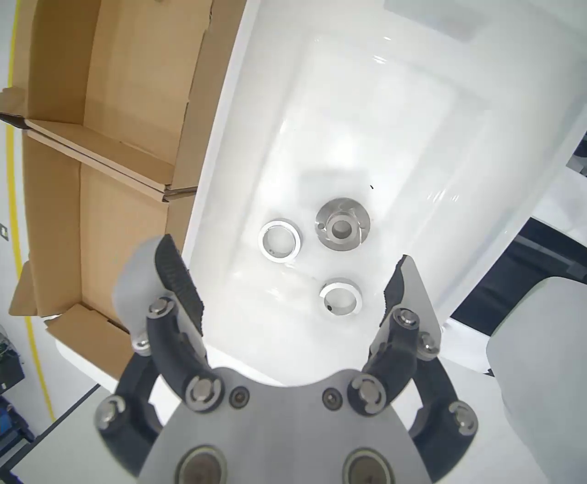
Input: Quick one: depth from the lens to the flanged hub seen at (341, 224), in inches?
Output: 8.4 in
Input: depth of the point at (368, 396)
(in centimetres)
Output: 5.5 cm
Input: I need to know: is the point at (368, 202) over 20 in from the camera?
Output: nope
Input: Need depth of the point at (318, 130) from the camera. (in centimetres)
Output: 21.2 cm
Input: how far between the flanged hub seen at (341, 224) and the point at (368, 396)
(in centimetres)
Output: 17.3 cm
